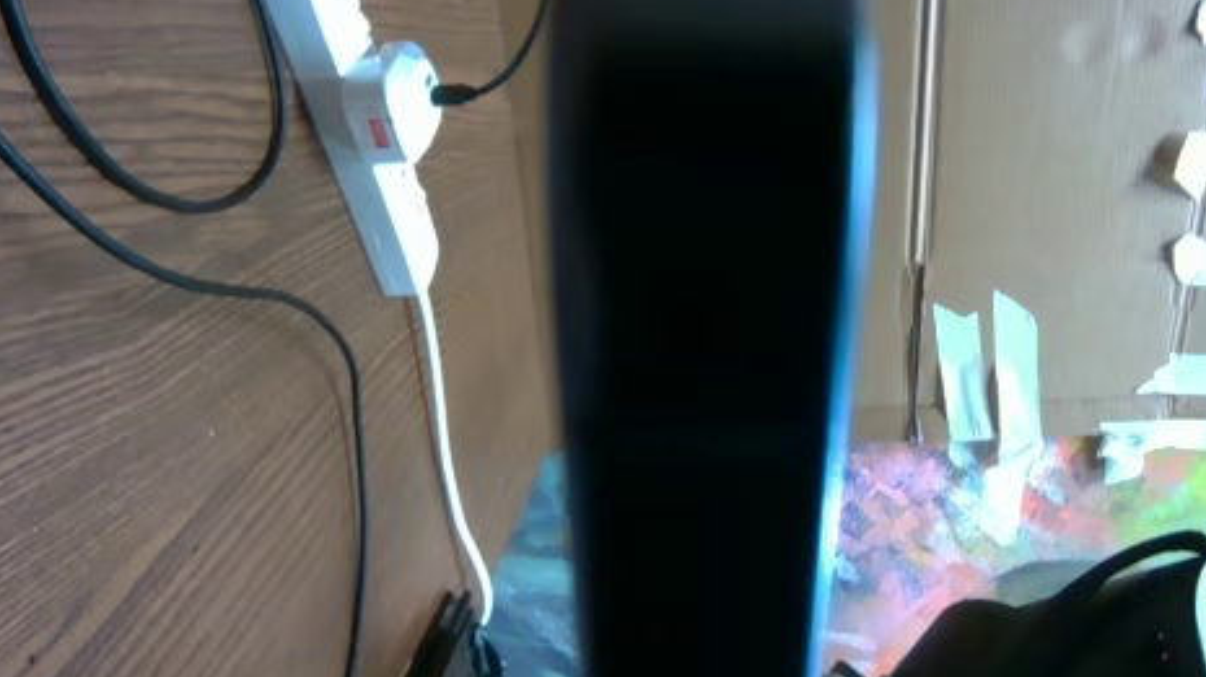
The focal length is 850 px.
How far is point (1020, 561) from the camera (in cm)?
112.7
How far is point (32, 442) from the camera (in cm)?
26.1
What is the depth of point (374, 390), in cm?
51.6
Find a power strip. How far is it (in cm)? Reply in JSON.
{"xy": [366, 84], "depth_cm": 43.0}
